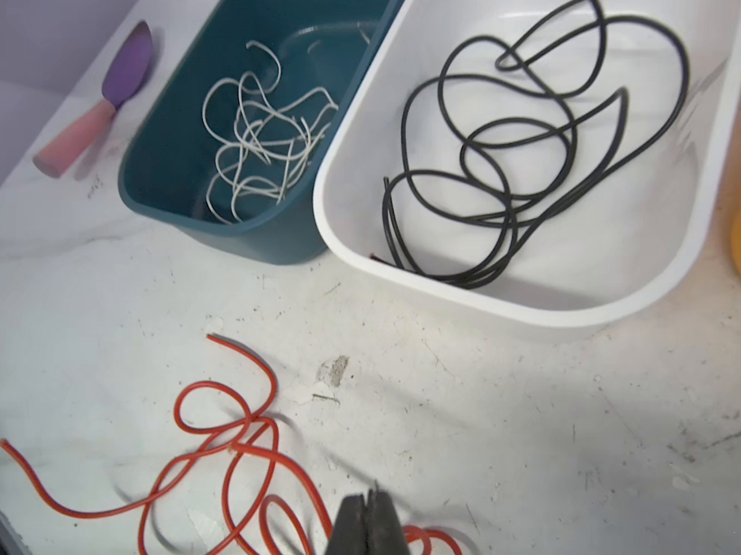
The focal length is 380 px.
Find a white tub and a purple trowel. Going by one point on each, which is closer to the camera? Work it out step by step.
White tub: pixel (612, 254), depth ~ 19.7 cm
Purple trowel: pixel (53, 160), depth ~ 37.5 cm
Compare the depths: 19.7 < 37.5
Closer to the camera: white tub
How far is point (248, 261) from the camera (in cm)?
28.4
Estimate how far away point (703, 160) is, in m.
0.139
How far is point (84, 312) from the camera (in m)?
0.322
